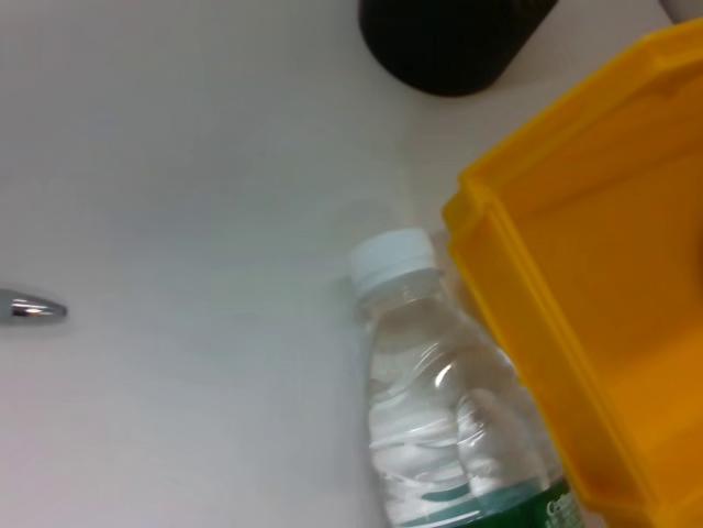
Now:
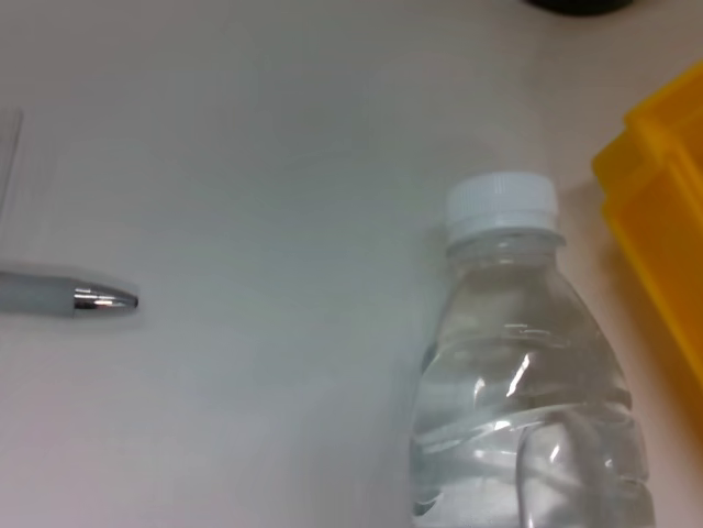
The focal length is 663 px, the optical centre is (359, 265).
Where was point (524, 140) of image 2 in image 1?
[397, 192]
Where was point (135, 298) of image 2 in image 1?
[64, 308]
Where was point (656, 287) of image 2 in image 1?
[486, 307]
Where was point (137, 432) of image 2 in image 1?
[61, 420]
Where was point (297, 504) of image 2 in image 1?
[196, 481]
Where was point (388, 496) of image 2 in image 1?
[274, 476]
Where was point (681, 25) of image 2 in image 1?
[524, 108]
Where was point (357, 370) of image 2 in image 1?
[253, 372]
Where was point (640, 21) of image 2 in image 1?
[492, 103]
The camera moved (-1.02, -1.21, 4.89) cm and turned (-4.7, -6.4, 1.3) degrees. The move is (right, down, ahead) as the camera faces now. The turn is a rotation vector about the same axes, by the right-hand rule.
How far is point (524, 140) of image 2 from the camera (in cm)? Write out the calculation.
In image 1: (397, 192)
Lens distortion: small
Corrected for the turn = (397, 192) rotated by (4.7, 6.4, -1.3) degrees = (471, 133)
Parallax in x = 471 - 524 = -53 px
Pixels from centre = 471 - 359 = 112 px
Depth = (focal length * move right - pixels from centre * move ahead) / parallax = (663 * (-1.02) - 112 * 4.89) / (-53) = (-676.26 - 547.68) / (-53) = -1223.94 / (-53) = 23.1 cm
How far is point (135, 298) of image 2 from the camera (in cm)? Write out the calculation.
In image 1: (64, 308)
Lens distortion: small
Corrected for the turn = (64, 308) rotated by (4.7, 6.4, -1.3) degrees = (150, 258)
Parallax in y = 258 - 298 = -40 px
Pixels from centre = 258 - 265 = -7 px
Depth = (focal length * move down - pixels from centre * move ahead) / parallax = (663 * (-1.21) - (-7) * 4.89) / (-40) = (-802.23 - (-34.23)) / (-40) = -768 / (-40) = 19.2 cm
